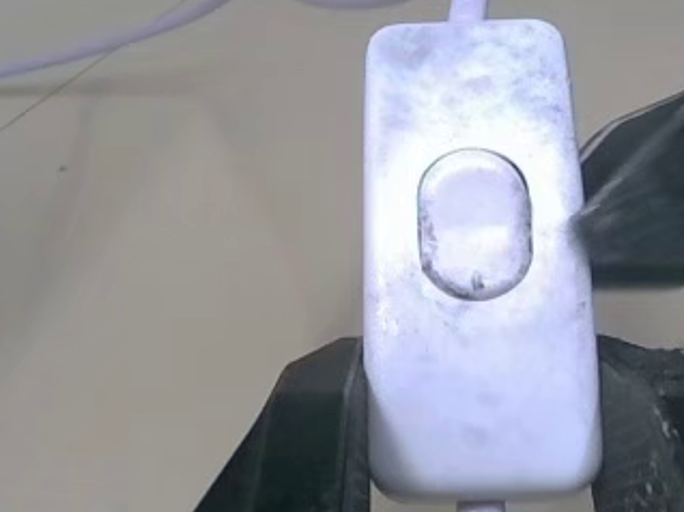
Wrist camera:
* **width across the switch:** 0.012 meters
